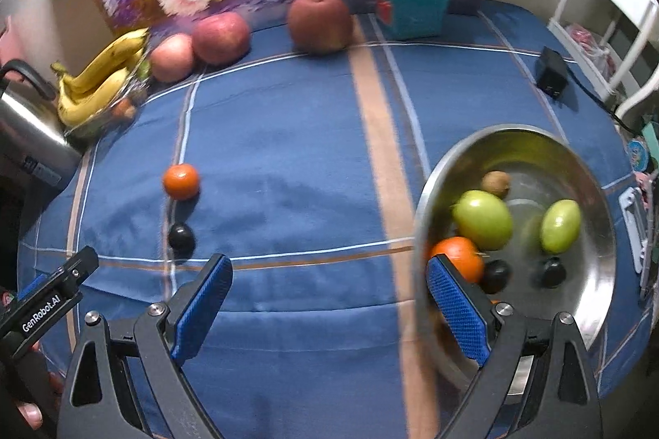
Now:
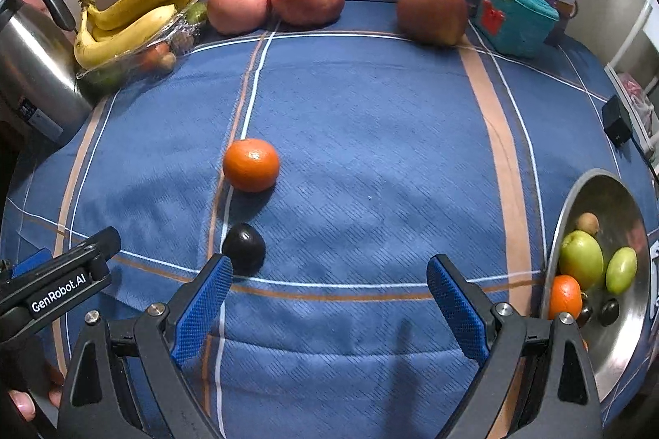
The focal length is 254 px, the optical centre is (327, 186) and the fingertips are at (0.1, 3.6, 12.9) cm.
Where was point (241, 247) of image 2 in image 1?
[178, 239]
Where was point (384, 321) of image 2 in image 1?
[276, 284]
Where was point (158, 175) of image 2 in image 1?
[131, 200]
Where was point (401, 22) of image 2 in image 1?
[293, 41]
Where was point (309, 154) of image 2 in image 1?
[220, 167]
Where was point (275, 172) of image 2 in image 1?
[196, 184]
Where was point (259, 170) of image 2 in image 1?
[183, 185]
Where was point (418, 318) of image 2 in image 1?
[302, 281]
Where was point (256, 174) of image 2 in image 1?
[182, 187]
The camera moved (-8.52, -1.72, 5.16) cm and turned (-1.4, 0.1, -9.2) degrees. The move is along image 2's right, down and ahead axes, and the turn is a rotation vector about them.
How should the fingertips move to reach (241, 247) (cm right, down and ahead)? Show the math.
Match in image 1: (178, 239)
Lens distortion: too large to triangulate
Depth ≈ 13.8 cm
Right of the camera ≈ -5.0 cm
Down from the camera ≈ 3.5 cm
From the fingertips = (right, down, depth) - fingertips = (-5.0, 3.5, 13.8) - (0.1, 3.6, 12.9) = (-5.1, -0.1, 0.9) cm
Between the fingers? no
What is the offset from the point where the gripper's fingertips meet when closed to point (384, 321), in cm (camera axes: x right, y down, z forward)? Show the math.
Match in image 1: (276, 284)
Lens distortion: too large to triangulate
Depth ≈ 13.3 cm
Right of the camera ≈ 3.4 cm
Down from the camera ≈ 8.1 cm
From the fingertips = (right, down, depth) - fingertips = (3.4, 8.1, 13.3) - (0.1, 3.6, 12.9) = (3.3, 4.5, 0.4) cm
Between the fingers? no
